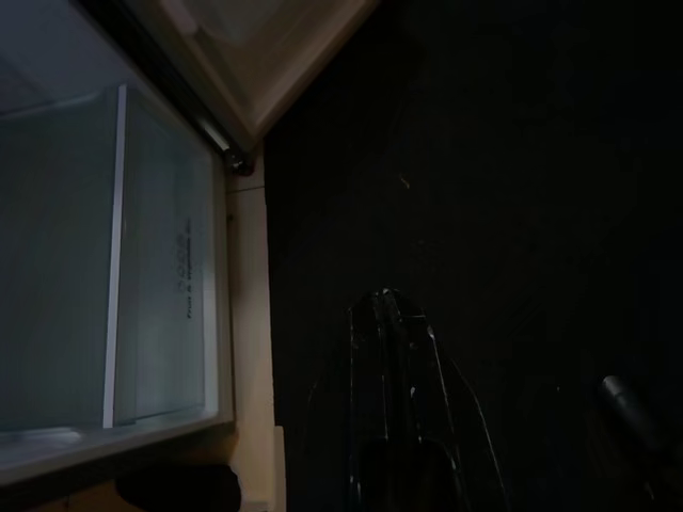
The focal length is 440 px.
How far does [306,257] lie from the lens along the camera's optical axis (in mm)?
771

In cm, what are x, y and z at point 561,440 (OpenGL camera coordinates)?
(32.2, -27.6, -64.5)

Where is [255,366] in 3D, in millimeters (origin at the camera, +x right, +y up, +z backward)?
(-149, -187, -729)

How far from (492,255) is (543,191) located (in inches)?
5.50

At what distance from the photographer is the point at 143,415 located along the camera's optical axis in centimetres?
51.8

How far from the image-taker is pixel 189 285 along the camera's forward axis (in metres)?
0.636

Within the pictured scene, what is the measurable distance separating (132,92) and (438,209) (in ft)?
1.611

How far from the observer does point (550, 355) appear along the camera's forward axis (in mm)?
674

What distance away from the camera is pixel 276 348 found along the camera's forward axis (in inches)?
29.13

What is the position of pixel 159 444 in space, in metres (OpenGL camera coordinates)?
(-0.216, -0.221, -0.506)

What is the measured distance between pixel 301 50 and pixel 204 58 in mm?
228

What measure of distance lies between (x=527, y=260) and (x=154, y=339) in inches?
22.52

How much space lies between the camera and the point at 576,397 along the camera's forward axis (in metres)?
0.654

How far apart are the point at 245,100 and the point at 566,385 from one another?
663 mm

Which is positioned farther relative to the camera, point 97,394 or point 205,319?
point 205,319

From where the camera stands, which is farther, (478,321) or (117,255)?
(478,321)

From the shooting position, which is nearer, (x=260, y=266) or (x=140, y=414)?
(x=140, y=414)

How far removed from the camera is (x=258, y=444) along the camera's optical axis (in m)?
0.710

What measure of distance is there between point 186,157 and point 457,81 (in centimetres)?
49.7

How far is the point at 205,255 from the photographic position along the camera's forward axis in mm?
682

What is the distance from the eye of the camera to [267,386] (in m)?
0.723
